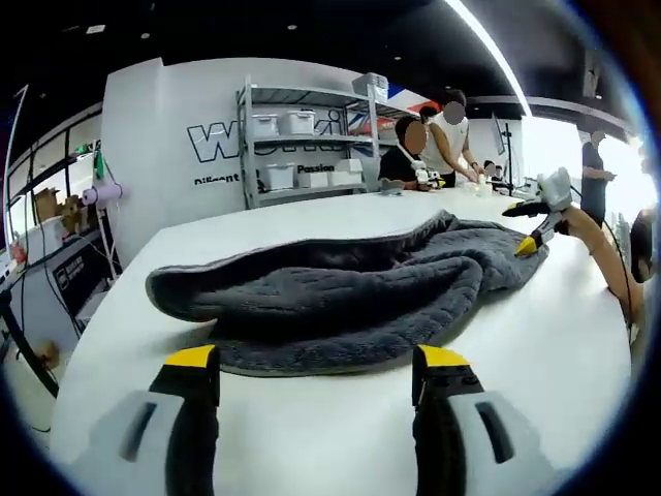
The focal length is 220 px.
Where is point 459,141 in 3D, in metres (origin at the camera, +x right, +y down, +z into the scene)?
(1.121, -0.895, 1.382)

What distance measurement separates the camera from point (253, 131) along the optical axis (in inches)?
69.26

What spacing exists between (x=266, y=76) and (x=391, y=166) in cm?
208.3

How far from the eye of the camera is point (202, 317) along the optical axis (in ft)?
0.55

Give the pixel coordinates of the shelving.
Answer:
(310, 140)

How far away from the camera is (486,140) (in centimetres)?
442.2

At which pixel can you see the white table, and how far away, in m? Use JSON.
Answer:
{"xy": [310, 434], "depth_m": 0.097}

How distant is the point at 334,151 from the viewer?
2.81m

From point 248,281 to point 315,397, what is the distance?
118 mm

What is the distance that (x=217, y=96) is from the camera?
183.1 cm

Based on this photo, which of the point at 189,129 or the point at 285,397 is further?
the point at 189,129

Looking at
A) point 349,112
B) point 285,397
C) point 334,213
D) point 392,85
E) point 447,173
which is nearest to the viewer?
point 285,397

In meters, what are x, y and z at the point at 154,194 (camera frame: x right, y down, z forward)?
(-1.794, -0.576, 1.738)

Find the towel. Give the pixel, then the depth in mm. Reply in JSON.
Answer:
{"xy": [341, 295], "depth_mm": 178}

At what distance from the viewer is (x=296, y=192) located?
6.885 ft

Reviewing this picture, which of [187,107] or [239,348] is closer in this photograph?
[239,348]

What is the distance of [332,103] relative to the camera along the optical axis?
2.43m

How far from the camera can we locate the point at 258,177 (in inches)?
93.52

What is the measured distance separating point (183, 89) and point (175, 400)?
2835 mm

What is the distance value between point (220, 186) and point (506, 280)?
8.371 ft
